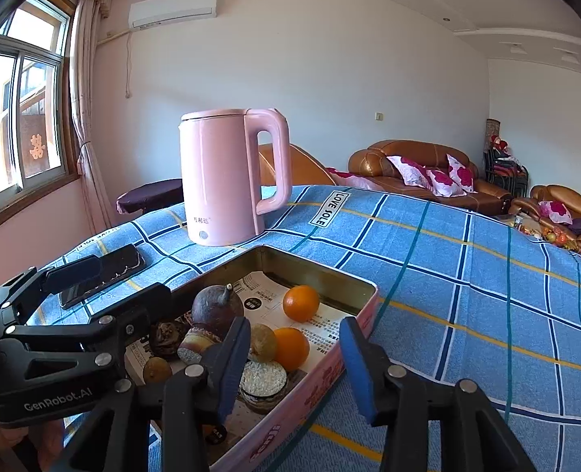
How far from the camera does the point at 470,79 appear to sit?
253.2 cm

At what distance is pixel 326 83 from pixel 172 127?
151.5 centimetres

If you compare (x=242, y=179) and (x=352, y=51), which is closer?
(x=242, y=179)

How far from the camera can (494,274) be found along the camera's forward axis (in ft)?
0.824

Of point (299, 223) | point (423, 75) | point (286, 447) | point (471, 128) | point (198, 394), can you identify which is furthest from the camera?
point (471, 128)

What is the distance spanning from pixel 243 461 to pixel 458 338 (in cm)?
21.8

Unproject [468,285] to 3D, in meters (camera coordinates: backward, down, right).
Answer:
(-0.250, 0.058, 0.224)

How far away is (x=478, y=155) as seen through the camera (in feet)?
9.956

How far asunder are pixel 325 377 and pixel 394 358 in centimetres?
7.5

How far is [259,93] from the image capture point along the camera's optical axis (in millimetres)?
2015

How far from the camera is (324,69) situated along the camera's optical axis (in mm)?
2076

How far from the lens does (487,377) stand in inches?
5.58

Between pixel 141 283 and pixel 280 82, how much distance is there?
2297 mm

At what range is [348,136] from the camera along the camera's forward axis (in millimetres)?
2434

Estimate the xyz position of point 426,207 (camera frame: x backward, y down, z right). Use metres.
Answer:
(-0.374, -0.051, 0.227)

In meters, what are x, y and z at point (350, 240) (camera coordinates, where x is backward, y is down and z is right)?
(-0.364, 0.005, 0.090)

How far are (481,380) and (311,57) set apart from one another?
8.679ft

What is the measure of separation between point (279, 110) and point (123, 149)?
1.478 metres

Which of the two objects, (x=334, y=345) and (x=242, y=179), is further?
(x=242, y=179)

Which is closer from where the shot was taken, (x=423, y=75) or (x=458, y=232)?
(x=458, y=232)

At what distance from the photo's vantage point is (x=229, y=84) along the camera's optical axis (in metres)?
1.897

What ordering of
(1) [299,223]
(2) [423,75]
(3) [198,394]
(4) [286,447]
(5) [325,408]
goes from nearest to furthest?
(3) [198,394], (4) [286,447], (5) [325,408], (1) [299,223], (2) [423,75]

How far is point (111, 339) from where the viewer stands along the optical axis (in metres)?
0.077
